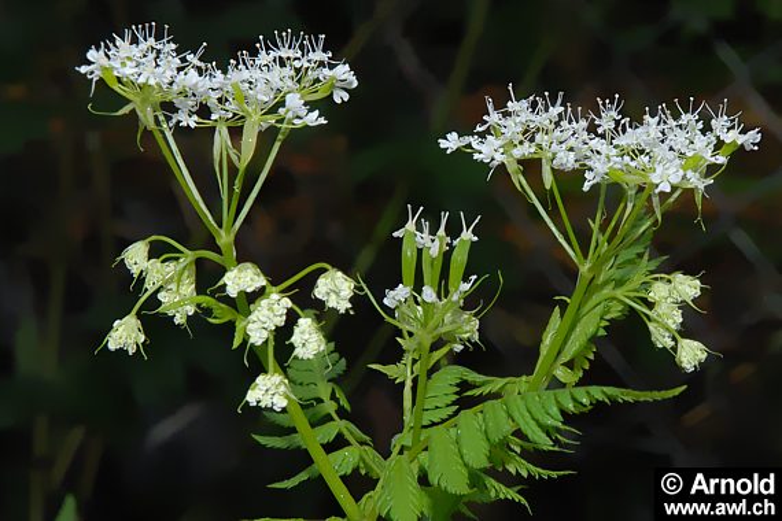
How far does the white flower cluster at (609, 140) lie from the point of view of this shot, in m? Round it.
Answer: 0.28 m
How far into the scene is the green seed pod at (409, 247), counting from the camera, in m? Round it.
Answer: 0.26 m
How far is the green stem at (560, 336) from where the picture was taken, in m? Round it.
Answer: 0.27 m
